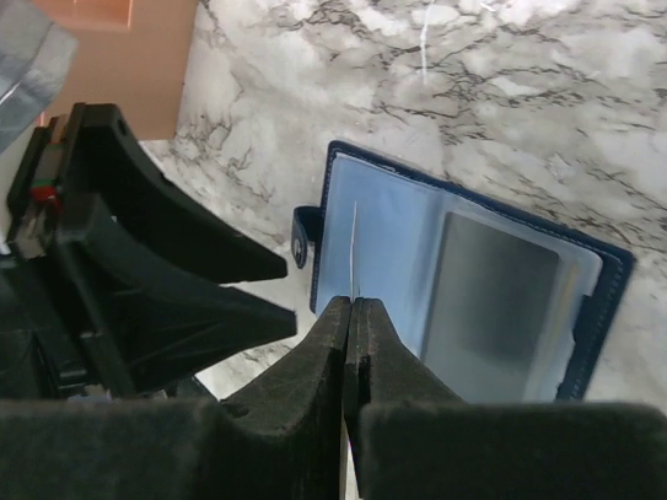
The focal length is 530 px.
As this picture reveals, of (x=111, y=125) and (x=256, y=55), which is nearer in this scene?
(x=111, y=125)

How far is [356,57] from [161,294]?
0.468 ft

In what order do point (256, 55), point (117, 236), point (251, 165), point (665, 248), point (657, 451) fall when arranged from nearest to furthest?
point (657, 451)
point (665, 248)
point (117, 236)
point (256, 55)
point (251, 165)

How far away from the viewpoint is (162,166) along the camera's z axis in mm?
427

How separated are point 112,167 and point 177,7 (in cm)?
16.0

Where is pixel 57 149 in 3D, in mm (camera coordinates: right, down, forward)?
(-104, -38, 209)

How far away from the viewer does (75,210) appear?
18.8cm

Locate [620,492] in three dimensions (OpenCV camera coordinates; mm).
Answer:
(16, 14, 29)

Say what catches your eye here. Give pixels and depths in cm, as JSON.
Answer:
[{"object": "grey card", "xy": [489, 305], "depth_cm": 21.8}]

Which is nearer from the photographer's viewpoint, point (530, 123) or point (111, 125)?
point (530, 123)

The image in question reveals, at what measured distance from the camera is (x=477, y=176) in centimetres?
22.3

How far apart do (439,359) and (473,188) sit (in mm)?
80

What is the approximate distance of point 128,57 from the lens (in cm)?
34.4

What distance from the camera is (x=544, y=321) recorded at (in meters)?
0.202

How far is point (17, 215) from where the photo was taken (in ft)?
0.621

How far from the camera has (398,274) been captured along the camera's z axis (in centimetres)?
25.3

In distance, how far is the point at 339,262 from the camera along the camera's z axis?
11.11 inches

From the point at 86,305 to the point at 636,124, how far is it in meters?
0.207
